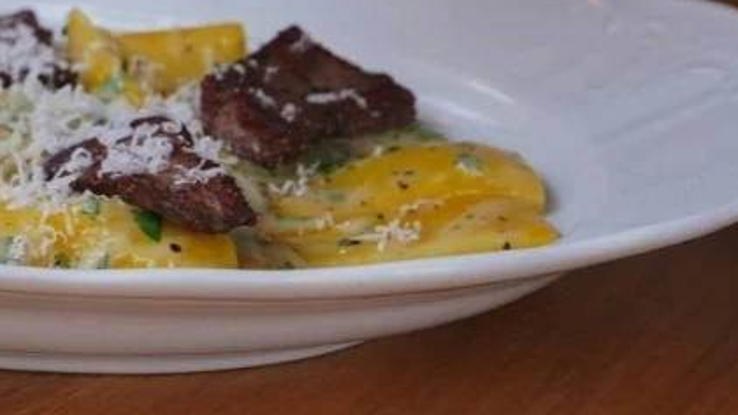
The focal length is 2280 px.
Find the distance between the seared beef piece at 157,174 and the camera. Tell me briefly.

The depth of the seared beef piece at 157,174 is 43.9 cm.

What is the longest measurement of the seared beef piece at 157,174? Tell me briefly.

At its longest, the seared beef piece at 157,174 measures roughly 4.0 cm.

